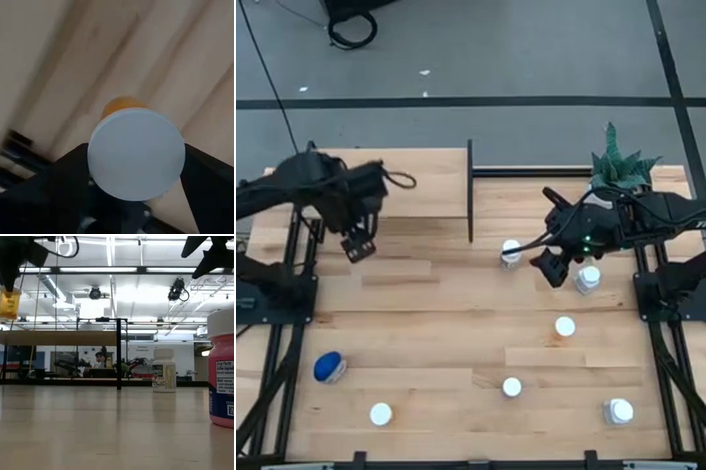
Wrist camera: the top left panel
Grasp planning: width of the orange bottle @ column 136, row 153?
[A] 3.4 inches [B] 1.8 inches
[B] 1.8 inches
What depth does the camera see the orange bottle @ column 136, row 153 at?
[A] 3.8 inches [B] 1.9 inches [C] 0.5 inches [D] 0.9 inches
[A] 3.8 inches
